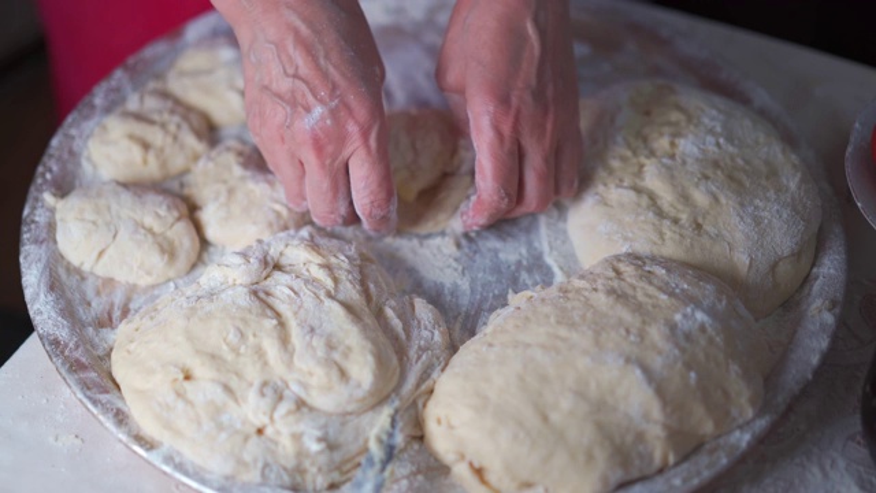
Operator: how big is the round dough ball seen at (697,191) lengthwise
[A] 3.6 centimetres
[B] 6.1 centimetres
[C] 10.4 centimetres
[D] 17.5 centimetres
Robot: [D]
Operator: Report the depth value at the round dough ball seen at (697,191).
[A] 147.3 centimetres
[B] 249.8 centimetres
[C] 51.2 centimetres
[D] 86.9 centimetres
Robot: [D]
